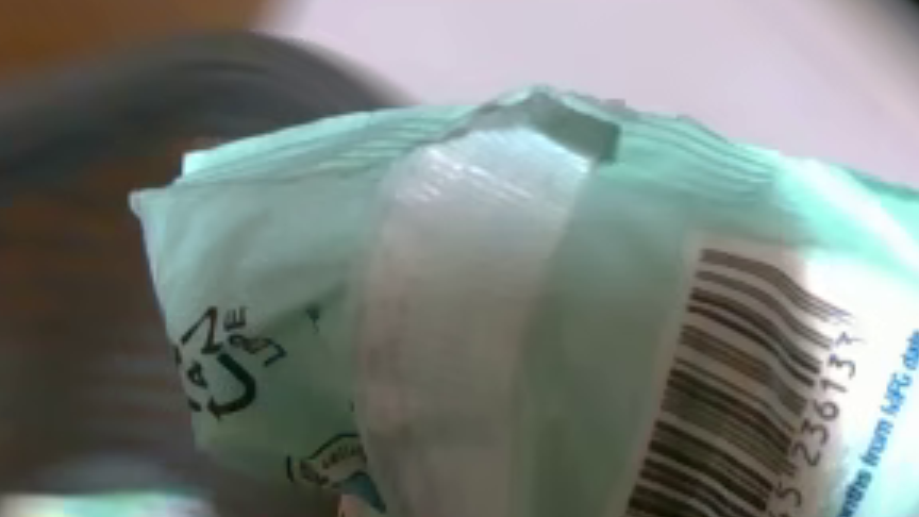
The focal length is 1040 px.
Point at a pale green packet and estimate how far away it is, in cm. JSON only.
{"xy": [649, 349], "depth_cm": 7.9}
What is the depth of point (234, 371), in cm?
9.7
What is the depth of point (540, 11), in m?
0.56
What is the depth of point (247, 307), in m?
0.10
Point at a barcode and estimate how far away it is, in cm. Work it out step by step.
Pixel: (761, 330)
Endpoints: (660, 408), (789, 454)
Span in pixels = √((789 - 660)² + (454 - 408)²) = 137 px
Physical span ≈ 1.0 cm
Depth = focal length × physical span / span in pixels = 1040 × 1.0 / 137 = 7.6 cm
